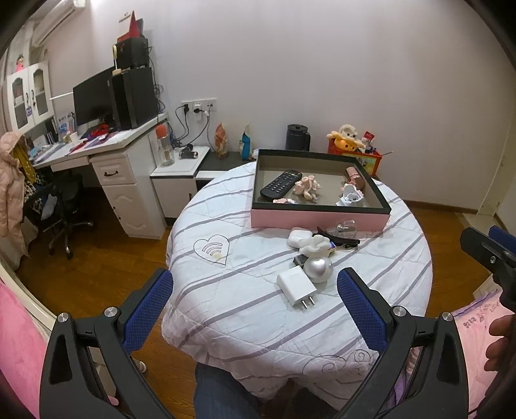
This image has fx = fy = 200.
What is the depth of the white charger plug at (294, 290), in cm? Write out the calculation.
Physical size ≈ 4.1 cm
Edges: (285, 296), (310, 280)
Size in pixels = √((310 - 285)² + (296 - 280)²) = 30 px
Distance from the camera = focal length · physical size / size in pixels = 200 · 4.1 / 30 = 27.3 cm
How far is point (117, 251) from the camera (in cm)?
116.9
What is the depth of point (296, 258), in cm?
31.0
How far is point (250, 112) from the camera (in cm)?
118.5
